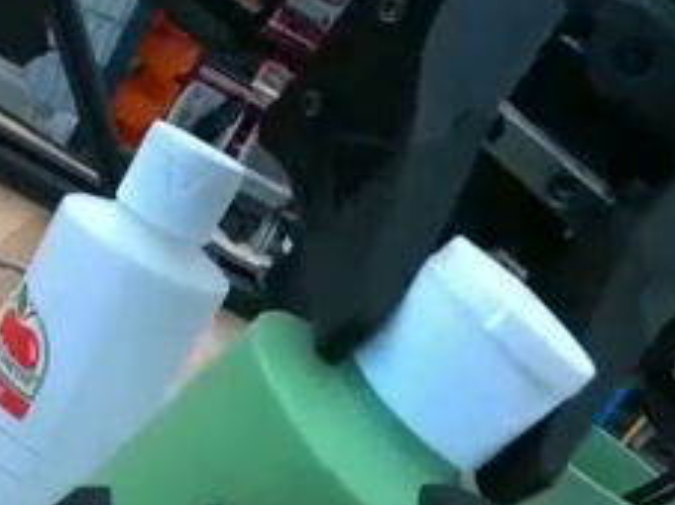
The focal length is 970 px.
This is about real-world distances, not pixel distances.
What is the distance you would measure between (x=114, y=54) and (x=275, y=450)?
239.4cm

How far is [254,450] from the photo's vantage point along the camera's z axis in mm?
126

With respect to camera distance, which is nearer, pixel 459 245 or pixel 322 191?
pixel 459 245

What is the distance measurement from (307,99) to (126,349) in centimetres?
9.5

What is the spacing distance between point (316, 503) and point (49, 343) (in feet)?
0.465

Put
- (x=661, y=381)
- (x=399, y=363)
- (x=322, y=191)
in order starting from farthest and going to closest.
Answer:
(x=661, y=381)
(x=322, y=191)
(x=399, y=363)

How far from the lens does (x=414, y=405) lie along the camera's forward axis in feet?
0.423

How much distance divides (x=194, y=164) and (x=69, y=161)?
0.482 meters

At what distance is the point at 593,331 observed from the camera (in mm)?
174

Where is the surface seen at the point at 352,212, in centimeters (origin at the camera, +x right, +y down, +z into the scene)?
(0.2, -0.6, 15.0)

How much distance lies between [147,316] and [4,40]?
11.229 feet

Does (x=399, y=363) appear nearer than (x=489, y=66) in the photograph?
Yes

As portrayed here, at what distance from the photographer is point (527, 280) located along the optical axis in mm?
202

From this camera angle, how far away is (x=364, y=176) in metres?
0.154

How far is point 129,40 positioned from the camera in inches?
94.12

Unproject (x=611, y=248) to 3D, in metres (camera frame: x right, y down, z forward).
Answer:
(0.048, 0.000, 0.186)

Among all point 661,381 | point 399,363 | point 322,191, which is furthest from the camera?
point 661,381

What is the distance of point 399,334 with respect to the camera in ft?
0.434

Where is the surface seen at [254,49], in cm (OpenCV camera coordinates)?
(-1.8, -4.2, 20.7)

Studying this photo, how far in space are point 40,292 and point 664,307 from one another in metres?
0.150

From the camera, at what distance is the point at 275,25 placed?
20.5 cm

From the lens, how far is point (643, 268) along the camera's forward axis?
182mm

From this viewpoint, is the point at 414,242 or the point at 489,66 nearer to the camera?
the point at 414,242
